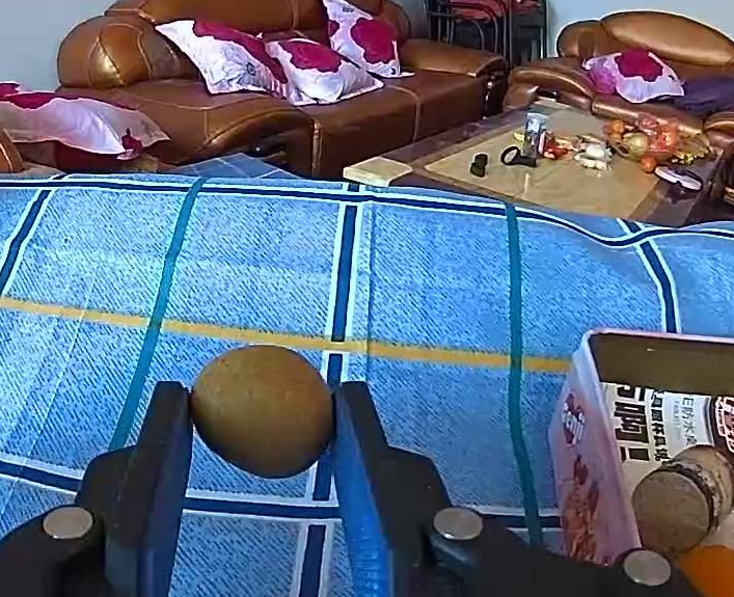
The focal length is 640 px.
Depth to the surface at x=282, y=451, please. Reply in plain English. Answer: Looks like 11.3 centimeters.
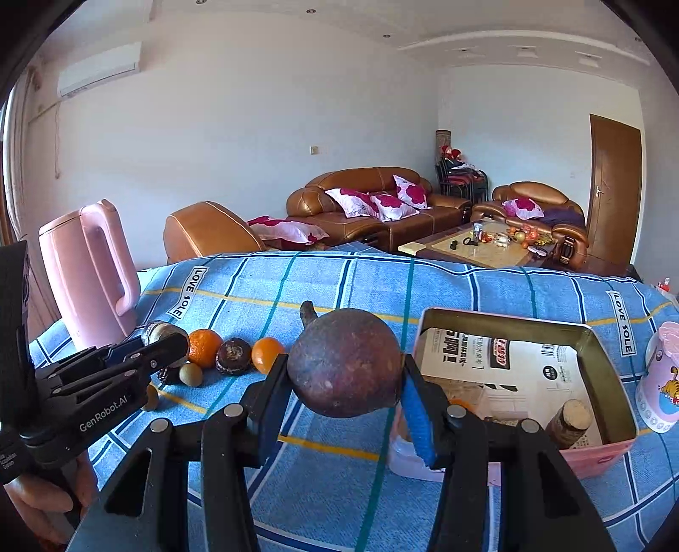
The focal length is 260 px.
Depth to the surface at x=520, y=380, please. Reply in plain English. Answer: Looks like 20.1 centimeters.
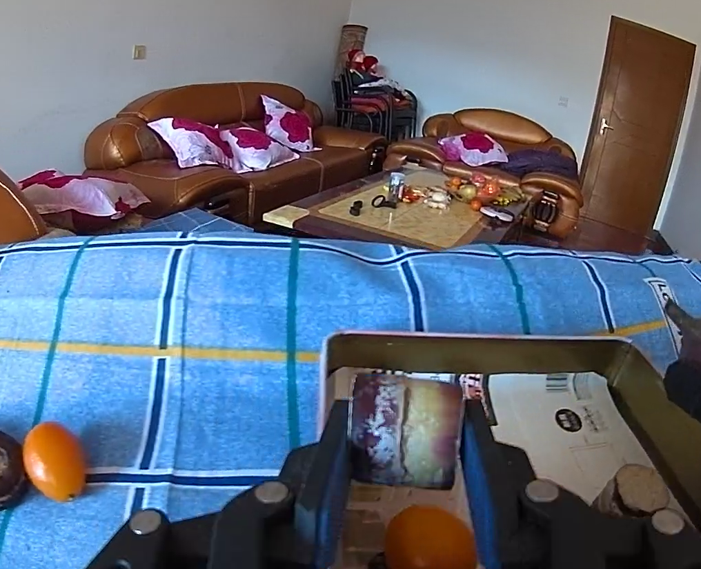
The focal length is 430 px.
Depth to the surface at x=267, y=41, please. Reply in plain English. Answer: Looks like 305.7 centimeters.
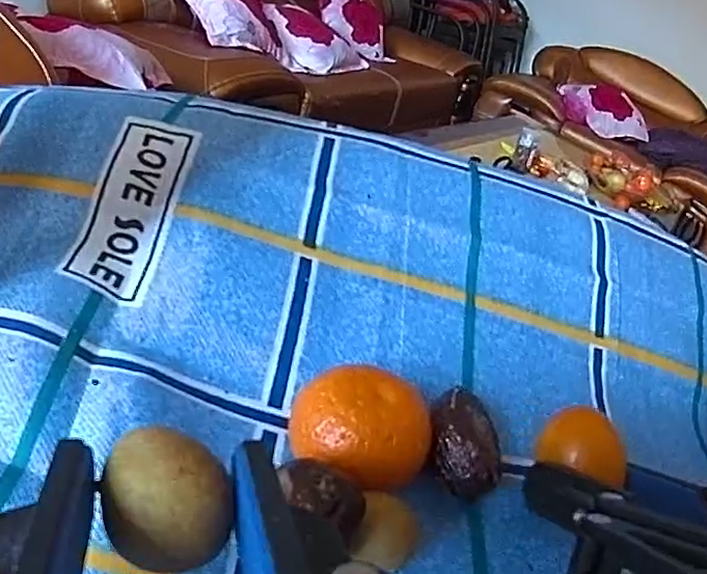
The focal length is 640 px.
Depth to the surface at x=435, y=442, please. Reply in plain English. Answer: Looks like 21.3 centimeters.
